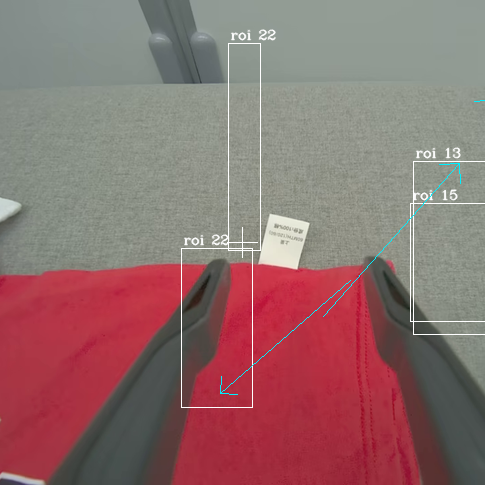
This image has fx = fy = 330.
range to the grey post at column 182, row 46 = 539 mm
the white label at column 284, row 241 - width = 26 mm
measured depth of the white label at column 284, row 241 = 213 mm
